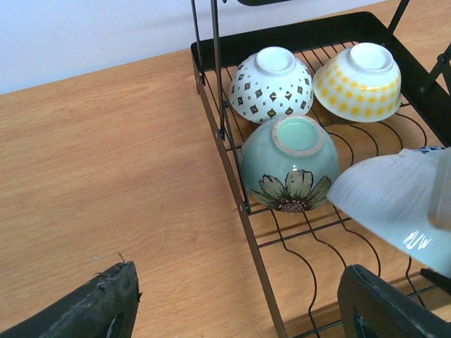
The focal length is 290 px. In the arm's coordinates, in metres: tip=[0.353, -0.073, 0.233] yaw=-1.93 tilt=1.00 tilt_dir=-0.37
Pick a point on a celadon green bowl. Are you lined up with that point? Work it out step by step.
Celadon green bowl: pixel (291, 163)
Spot straight below the gripper: (236, 330)
Error right in the picture ≈ 0.053 m
Error up in the picture ≈ 0.143 m
Picture right, in the arm's axes = (cos(yaw), sin(yaw)) = (cos(-1.93), sin(-1.93)) = (-0.352, -0.936)
Picture up, in the arm's axes = (-sin(yaw), cos(yaw)) = (0.936, -0.352)
Move = error right * picture right + error up * picture up = 0.053 * (-0.352, -0.936) + 0.143 * (0.936, -0.352) = (0.115, -0.100) m
Target = tip + move = (0.353, -0.073) + (0.115, -0.100) = (0.468, -0.173) m
Distance to move = sqrt(0.115^2 + (-0.100)^2) = 0.152 m
Lined up (within 0.02 m)? 0.152 >= 0.02, so no
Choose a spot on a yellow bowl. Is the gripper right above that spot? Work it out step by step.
Yellow bowl: pixel (356, 86)
Spot straight below the gripper: (236, 330)
Error right in the picture ≈ 0.147 m
Error up in the picture ≈ 0.266 m
Picture right, in the arm's axes = (cos(yaw), sin(yaw)) = (cos(-1.93), sin(-1.93)) = (-0.352, -0.936)
Picture up, in the arm's axes = (-sin(yaw), cos(yaw)) = (0.936, -0.352)
Move = error right * picture right + error up * picture up = 0.147 * (-0.352, -0.936) + 0.266 * (0.936, -0.352) = (0.197, -0.231) m
Target = tip + move = (0.353, -0.073) + (0.197, -0.231) = (0.550, -0.304) m
Distance to move = sqrt(0.197^2 + (-0.231)^2) = 0.304 m
Lined up (within 0.02 m)? 0.304 >= 0.02, so no
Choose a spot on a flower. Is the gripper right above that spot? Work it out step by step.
Flower: pixel (295, 197)
Spot straight below the gripper: (236, 330)
Error right in the picture ≈ 0.060 m
Error up in the picture ≈ 0.121 m
Picture right, in the arm's axes = (cos(yaw), sin(yaw)) = (cos(-1.93), sin(-1.93)) = (-0.352, -0.936)
Picture up, in the arm's axes = (-sin(yaw), cos(yaw)) = (0.936, -0.352)
Move = error right * picture right + error up * picture up = 0.060 * (-0.352, -0.936) + 0.121 * (0.936, -0.352) = (0.092, -0.099) m
Target = tip + move = (0.353, -0.073) + (0.092, -0.099) = (0.445, -0.172) m
Distance to move = sqrt(0.092^2 + (-0.099)^2) = 0.135 m
Lined up (within 0.02 m)? 0.135 >= 0.02, so no
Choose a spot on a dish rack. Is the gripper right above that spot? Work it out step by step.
Dish rack: pixel (310, 40)
Spot straight below the gripper: (236, 330)
Error right in the picture ≈ 0.112 m
Error up in the picture ≈ 0.397 m
Picture right, in the arm's axes = (cos(yaw), sin(yaw)) = (cos(-1.93), sin(-1.93)) = (-0.352, -0.936)
Picture up, in the arm's axes = (-sin(yaw), cos(yaw)) = (0.936, -0.352)
Move = error right * picture right + error up * picture up = 0.112 * (-0.352, -0.936) + 0.397 * (0.936, -0.352) = (0.332, -0.245) m
Target = tip + move = (0.353, -0.073) + (0.332, -0.245) = (0.685, -0.318) m
Distance to move = sqrt(0.332^2 + (-0.245)^2) = 0.413 m
Lined up (within 0.02 m)? 0.413 >= 0.02, so no
